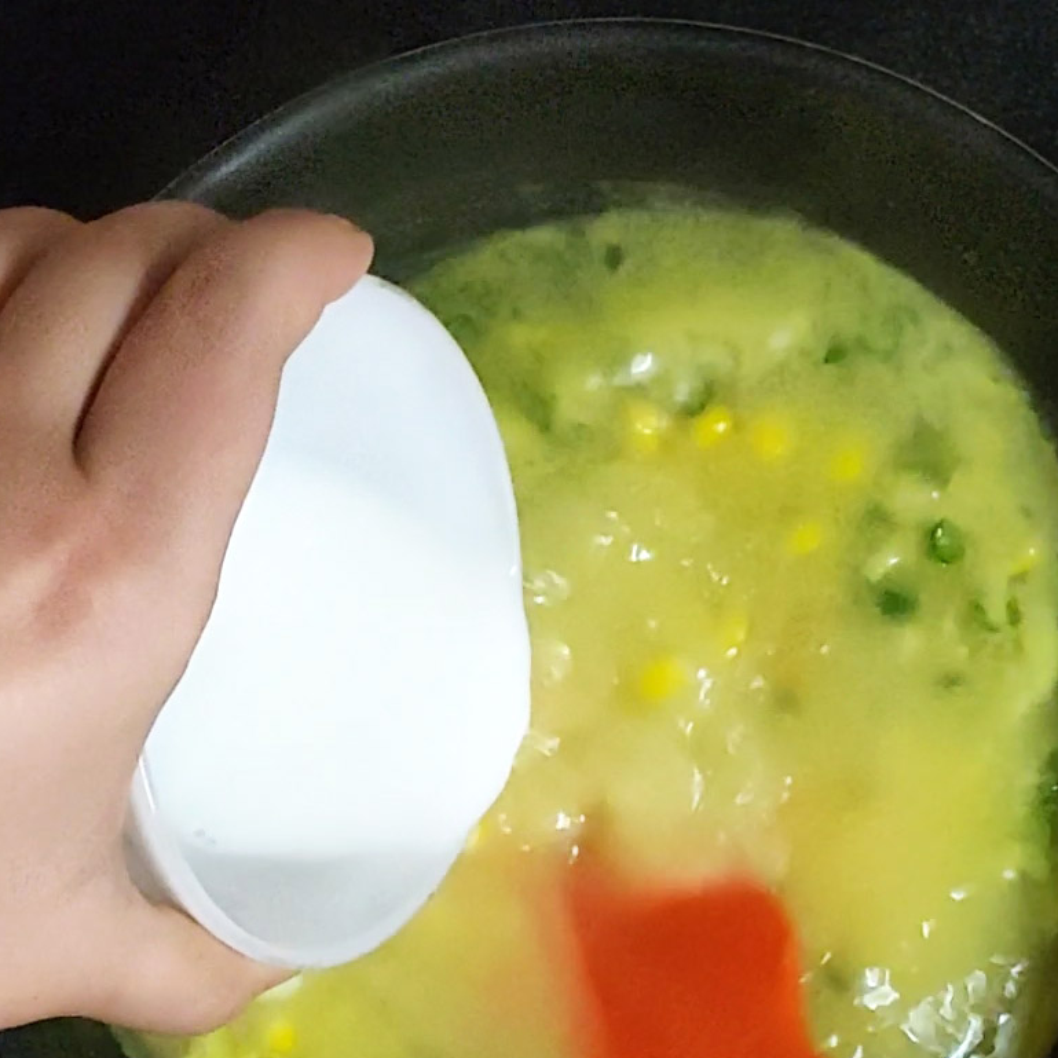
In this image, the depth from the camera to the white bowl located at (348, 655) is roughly 41.1cm.
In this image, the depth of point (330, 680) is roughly 40.8cm.
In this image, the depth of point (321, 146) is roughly 46.3cm.
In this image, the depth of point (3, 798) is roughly 31.8cm.
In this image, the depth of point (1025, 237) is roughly 46.9cm.
